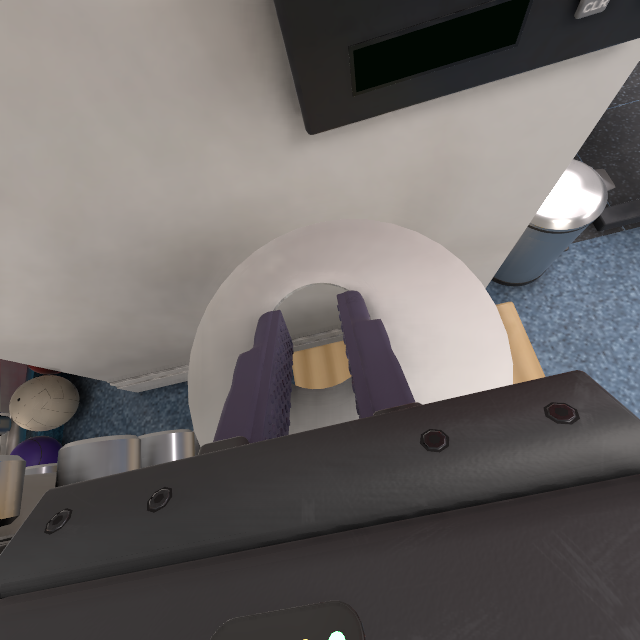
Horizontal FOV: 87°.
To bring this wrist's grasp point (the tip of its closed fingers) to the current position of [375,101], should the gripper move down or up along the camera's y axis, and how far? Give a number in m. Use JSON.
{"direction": "up", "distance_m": 0.235}

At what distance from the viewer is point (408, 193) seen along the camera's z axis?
56.9 cm

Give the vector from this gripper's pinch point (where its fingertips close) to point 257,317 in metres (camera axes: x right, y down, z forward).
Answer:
(-0.026, -0.001, 0.004)

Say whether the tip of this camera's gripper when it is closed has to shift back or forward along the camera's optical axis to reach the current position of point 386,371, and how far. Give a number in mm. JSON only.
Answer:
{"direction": "back", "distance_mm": 59}

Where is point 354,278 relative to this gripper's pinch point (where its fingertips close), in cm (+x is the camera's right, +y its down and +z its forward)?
(1.8, -1.9, 0.0)

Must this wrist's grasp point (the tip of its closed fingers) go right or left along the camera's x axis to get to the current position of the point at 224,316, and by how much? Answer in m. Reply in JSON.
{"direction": "left", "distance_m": 0.052}

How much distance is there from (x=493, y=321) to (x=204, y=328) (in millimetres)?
167

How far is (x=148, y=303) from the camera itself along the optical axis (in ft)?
2.451

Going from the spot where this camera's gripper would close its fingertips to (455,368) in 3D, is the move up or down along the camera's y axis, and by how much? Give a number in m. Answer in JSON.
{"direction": "down", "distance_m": 0.022}

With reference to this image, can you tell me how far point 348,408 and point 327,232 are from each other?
0.373 ft

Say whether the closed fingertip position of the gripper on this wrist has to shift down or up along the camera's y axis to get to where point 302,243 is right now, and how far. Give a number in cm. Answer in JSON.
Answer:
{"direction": "up", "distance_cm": 4.6}

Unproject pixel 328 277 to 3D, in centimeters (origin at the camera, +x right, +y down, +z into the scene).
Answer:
(0.4, -1.9, 15.3)

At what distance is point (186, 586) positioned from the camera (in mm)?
47

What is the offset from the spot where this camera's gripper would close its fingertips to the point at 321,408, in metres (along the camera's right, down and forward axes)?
(0.003, 0.036, -0.015)

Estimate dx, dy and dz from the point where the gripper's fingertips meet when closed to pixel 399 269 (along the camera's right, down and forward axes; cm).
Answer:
(4.3, -2.6, 1.7)

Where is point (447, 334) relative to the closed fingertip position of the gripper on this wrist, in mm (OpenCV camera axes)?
(63, 7, 5)

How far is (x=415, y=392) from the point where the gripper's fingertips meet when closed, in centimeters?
5.4

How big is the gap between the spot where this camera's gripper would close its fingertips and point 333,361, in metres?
0.448

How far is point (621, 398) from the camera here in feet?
3.448

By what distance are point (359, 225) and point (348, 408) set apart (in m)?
0.122
